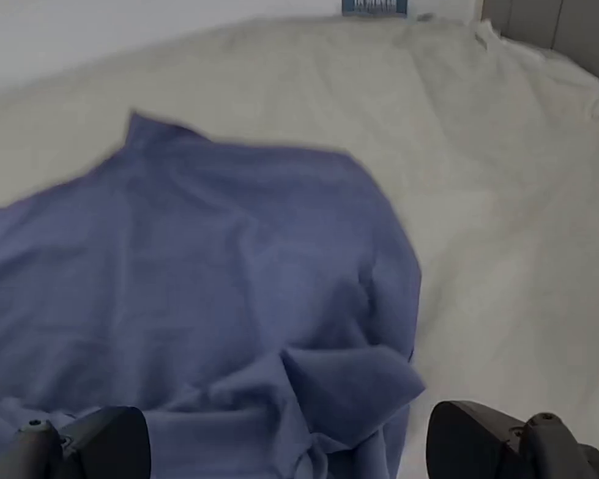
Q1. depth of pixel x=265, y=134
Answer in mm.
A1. Around 341 millimetres.

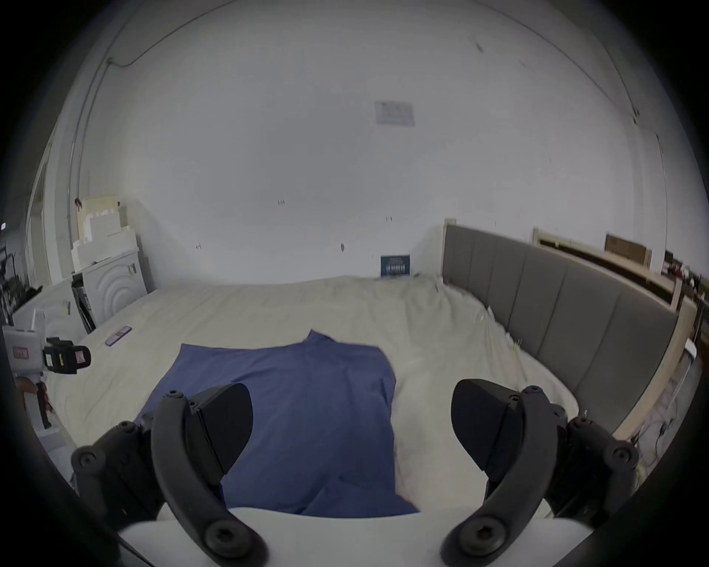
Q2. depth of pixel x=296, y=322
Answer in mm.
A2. Around 736 millimetres.

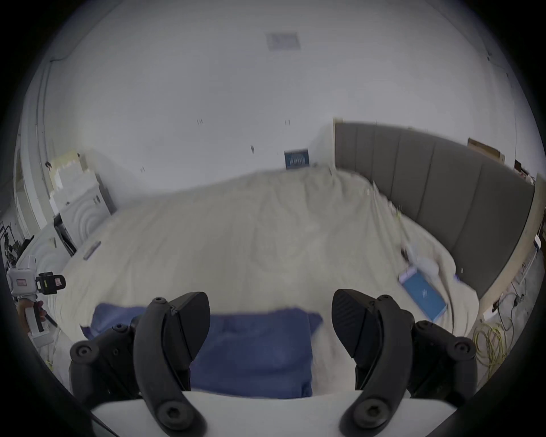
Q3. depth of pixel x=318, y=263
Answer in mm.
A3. Around 389 millimetres.

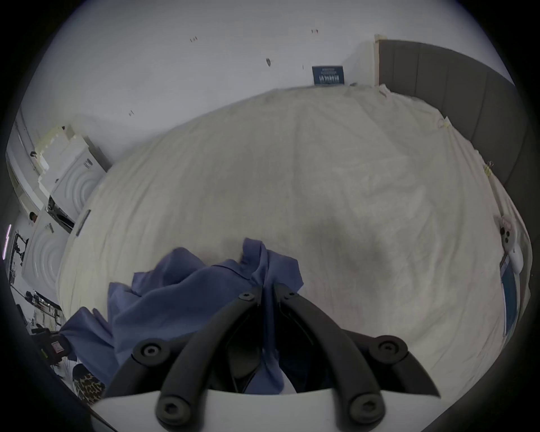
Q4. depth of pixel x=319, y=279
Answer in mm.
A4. Around 155 millimetres.

